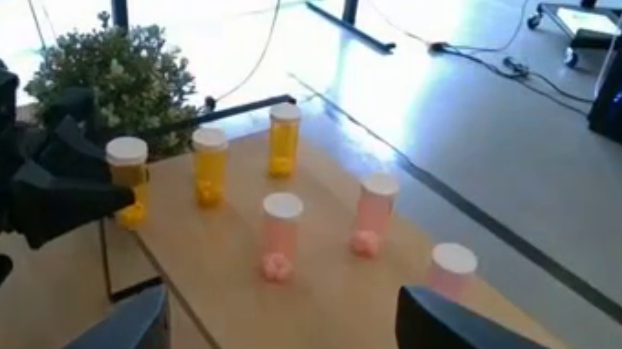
pixel (361,74) camera distance: 297 centimeters
further back: pixel (174,84) or pixel (589,172): Pixel (589,172)
camera range to pixel (63,132): 43 centimeters
pixel (174,348) depth from viewpoint: 53 centimeters
farthest of pixel (589,52) and pixel (74,108): Pixel (589,52)
est. distance pixel (589,52) to pixel (74,108): 342 centimeters
